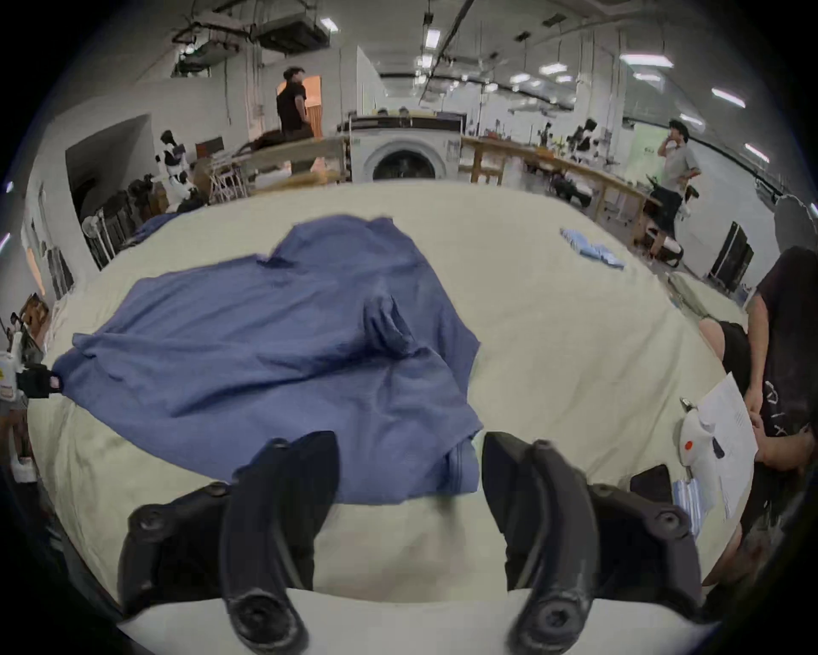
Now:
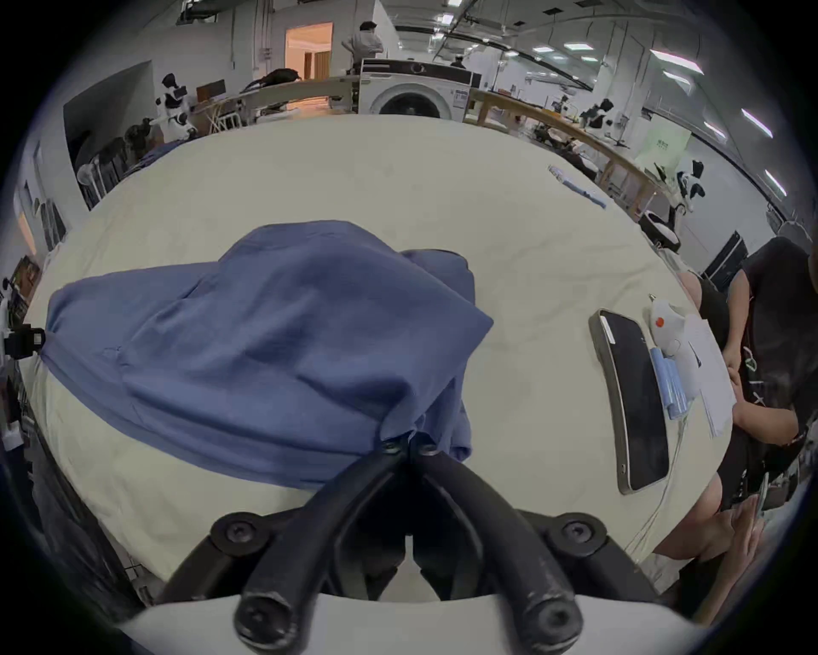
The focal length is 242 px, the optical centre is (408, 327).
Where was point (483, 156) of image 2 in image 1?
[493, 239]
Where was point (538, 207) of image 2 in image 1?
[564, 319]
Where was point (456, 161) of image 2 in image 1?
[466, 259]
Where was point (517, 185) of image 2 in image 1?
[537, 283]
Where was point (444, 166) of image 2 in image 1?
[454, 274]
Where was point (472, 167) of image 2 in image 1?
[485, 266]
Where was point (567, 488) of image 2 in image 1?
out of view
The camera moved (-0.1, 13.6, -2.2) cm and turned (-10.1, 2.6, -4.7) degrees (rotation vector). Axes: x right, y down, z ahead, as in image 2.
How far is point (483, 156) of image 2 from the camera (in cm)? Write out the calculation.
In image 1: (493, 239)
Lens distortion: too large to triangulate
Depth by eye ≈ 41.3 cm
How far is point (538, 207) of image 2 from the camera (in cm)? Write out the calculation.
In image 1: (564, 319)
Lens distortion: too large to triangulate
Depth by eye ≈ 29.9 cm
